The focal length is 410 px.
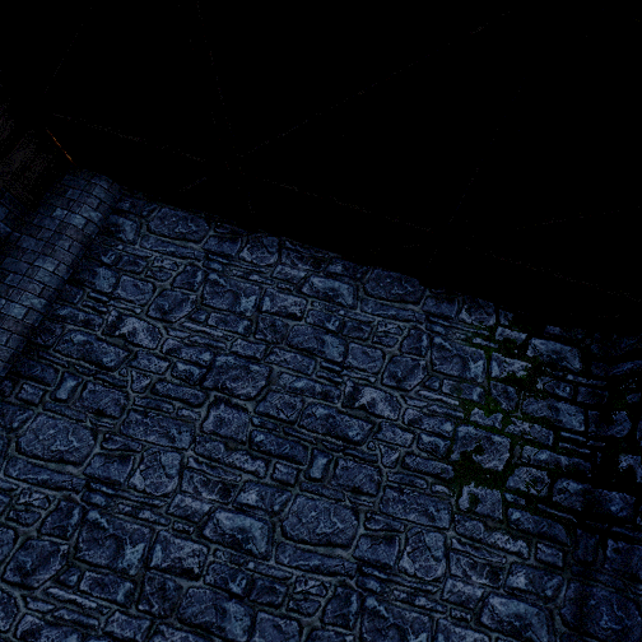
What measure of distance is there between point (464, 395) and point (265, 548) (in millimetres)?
3277

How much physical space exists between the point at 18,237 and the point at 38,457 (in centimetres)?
308

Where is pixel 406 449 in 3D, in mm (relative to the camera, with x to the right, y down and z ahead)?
(1175, 1735, 5422)

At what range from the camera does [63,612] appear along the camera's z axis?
4845mm

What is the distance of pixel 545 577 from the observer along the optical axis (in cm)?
484

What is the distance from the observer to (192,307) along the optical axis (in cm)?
615

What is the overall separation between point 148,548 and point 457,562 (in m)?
3.78

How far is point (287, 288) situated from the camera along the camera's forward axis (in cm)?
627

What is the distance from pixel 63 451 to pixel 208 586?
2.49m

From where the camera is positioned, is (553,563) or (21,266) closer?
(553,563)

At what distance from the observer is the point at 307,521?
5129mm

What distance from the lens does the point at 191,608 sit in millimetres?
4831

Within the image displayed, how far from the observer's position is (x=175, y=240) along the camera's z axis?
656 centimetres

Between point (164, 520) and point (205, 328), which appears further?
point (205, 328)

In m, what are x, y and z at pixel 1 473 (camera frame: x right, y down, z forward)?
(-3.91, 1.88, 5.38)

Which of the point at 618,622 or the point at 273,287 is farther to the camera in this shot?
the point at 273,287

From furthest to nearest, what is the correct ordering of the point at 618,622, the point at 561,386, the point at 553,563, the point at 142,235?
the point at 142,235
the point at 561,386
the point at 553,563
the point at 618,622

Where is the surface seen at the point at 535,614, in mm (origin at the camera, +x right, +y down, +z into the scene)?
(2612, 3570, 4719)

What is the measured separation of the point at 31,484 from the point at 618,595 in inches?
279

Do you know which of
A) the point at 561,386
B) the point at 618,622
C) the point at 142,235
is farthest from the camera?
the point at 142,235

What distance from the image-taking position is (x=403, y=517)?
5.13 m

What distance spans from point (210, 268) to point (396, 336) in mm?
3009

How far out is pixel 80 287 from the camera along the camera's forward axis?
6.27m
